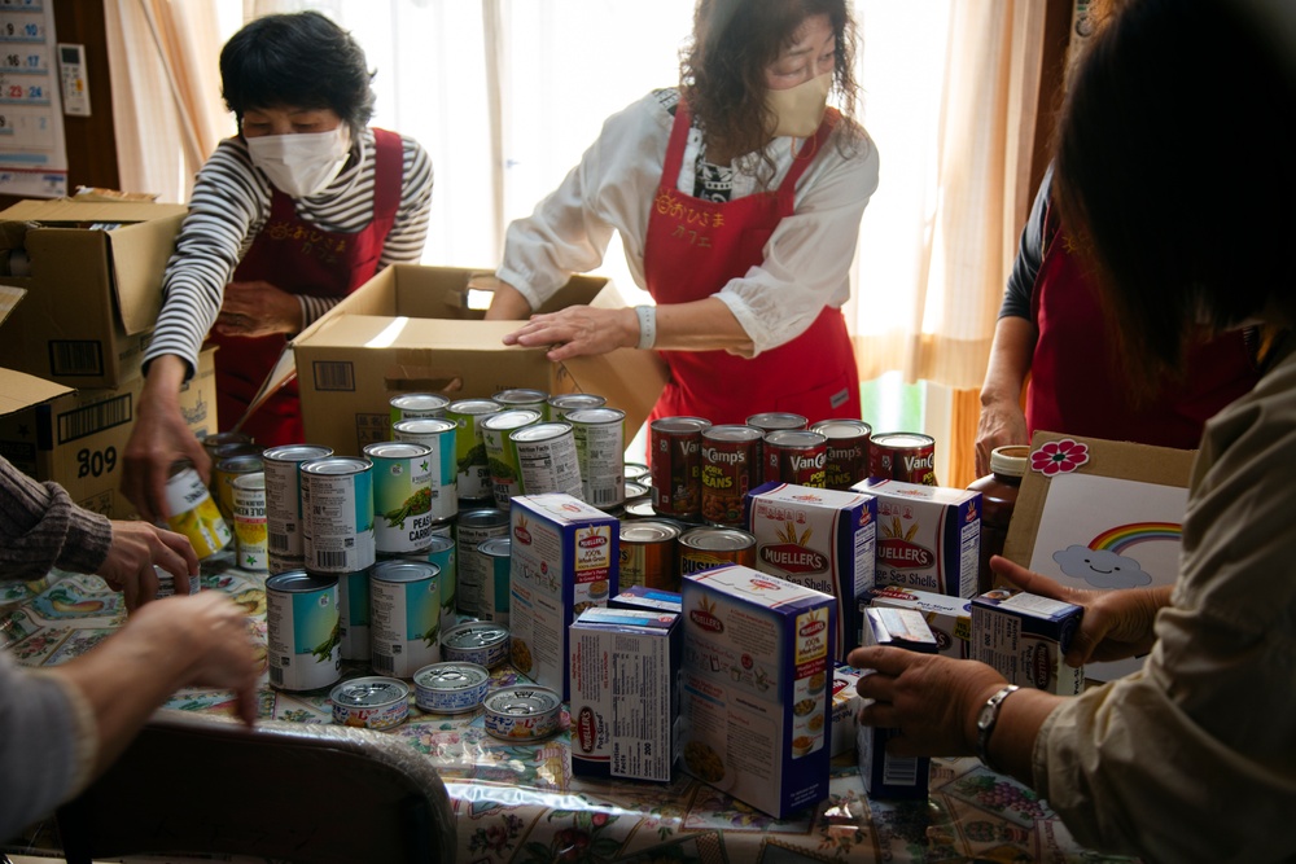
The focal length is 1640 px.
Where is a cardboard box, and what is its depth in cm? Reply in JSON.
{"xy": [442, 354], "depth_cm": 200.2}
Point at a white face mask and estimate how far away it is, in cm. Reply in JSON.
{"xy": [302, 159], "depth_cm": 237.0}
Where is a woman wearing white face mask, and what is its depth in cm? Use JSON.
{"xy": [274, 233], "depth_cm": 254.0}
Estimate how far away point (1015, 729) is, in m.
1.39
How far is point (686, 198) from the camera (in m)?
2.43
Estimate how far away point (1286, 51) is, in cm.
125.3
